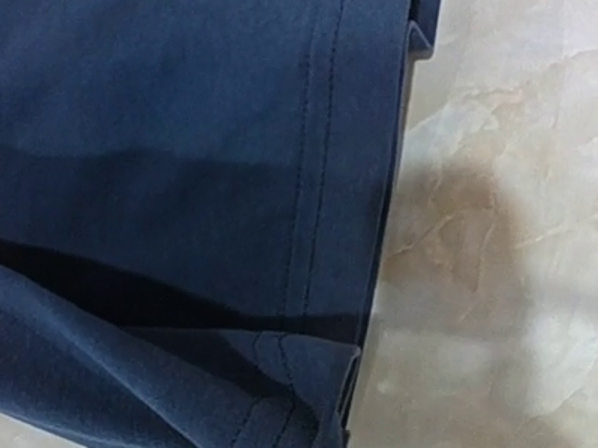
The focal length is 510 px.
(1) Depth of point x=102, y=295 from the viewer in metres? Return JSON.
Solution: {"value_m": 0.151}
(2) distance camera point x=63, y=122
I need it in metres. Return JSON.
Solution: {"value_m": 0.144}
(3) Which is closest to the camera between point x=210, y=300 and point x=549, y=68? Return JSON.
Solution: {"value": "point x=549, y=68"}
